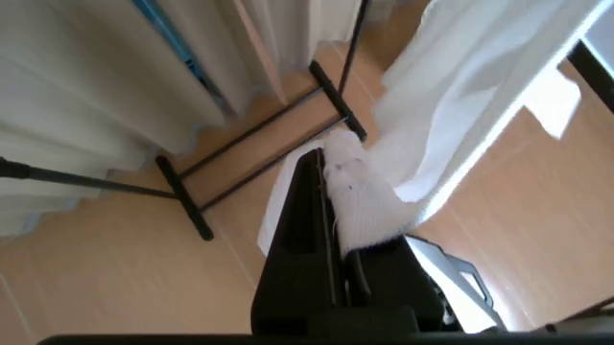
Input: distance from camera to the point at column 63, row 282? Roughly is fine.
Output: 123 centimeters
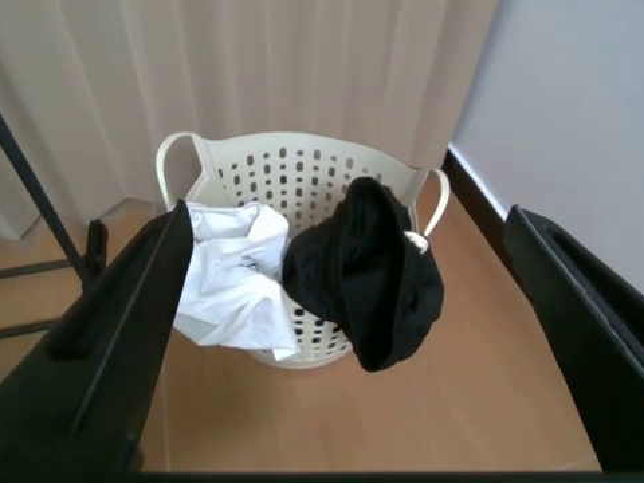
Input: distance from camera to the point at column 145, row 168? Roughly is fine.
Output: 102 centimeters
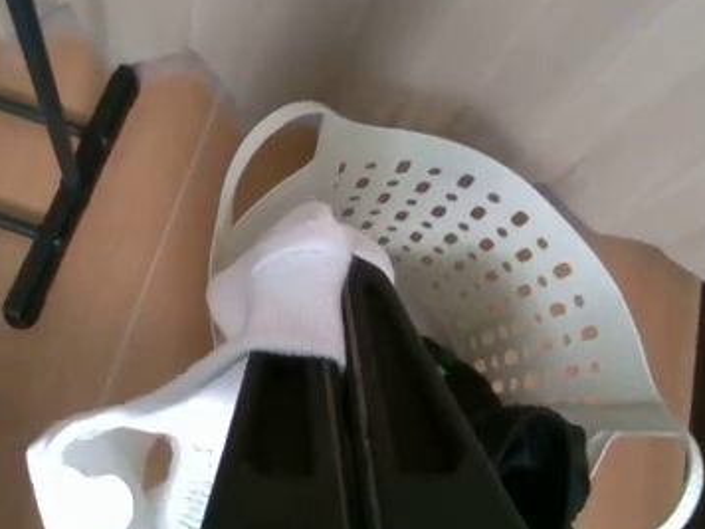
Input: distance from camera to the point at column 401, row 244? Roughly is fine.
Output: 82 centimeters
